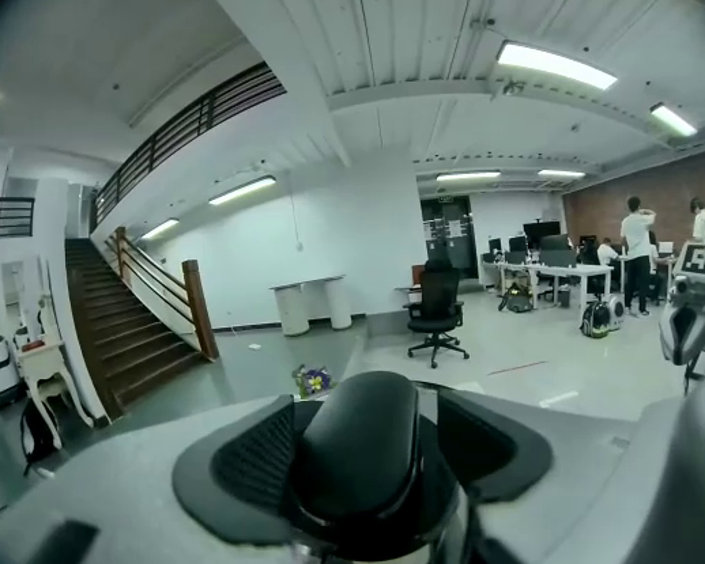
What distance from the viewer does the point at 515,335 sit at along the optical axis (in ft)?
7.107

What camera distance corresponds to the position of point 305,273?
328.4cm

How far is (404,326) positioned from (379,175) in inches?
92.81

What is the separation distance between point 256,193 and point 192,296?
6.809 ft

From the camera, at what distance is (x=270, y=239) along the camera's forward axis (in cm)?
333.3

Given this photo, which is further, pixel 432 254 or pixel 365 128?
pixel 432 254

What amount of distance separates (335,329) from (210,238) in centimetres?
299.4

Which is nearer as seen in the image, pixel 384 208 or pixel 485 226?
pixel 384 208

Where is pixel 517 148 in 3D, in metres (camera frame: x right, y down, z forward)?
(2.920, -2.473, 2.724)

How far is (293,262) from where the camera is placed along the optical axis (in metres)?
3.302

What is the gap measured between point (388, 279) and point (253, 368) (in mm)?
2177

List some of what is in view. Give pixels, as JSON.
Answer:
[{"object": "black knob", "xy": [369, 464]}]

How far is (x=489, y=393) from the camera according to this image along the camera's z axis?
1.325 m

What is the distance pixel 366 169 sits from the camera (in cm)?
297.0

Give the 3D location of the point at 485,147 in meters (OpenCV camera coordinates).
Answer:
(2.236, -2.367, 2.821)

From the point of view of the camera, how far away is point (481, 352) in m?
1.983

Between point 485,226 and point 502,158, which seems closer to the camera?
point 502,158

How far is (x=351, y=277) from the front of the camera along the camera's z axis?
10.393 ft
